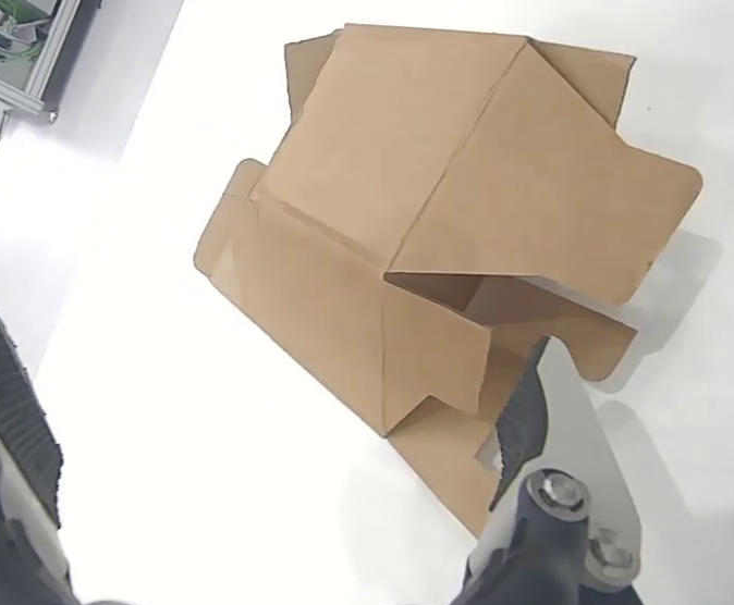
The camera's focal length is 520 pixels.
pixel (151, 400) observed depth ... 33.1 cm
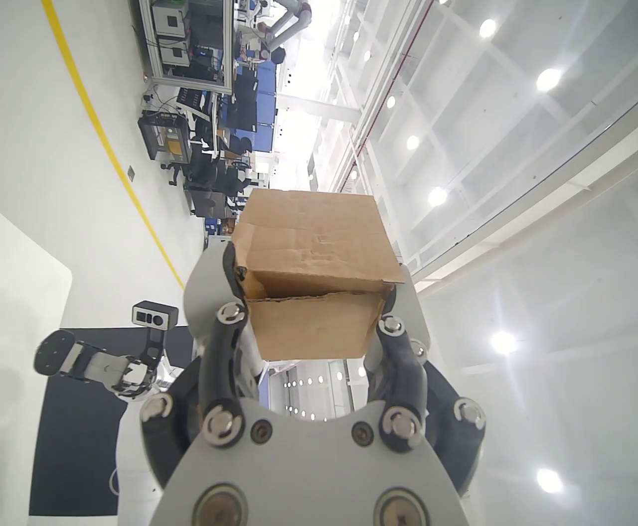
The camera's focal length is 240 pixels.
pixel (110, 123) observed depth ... 184.8 cm
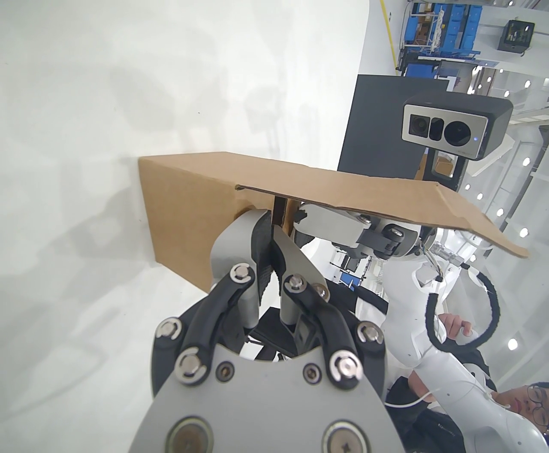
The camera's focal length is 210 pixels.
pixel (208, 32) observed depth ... 13.7 cm
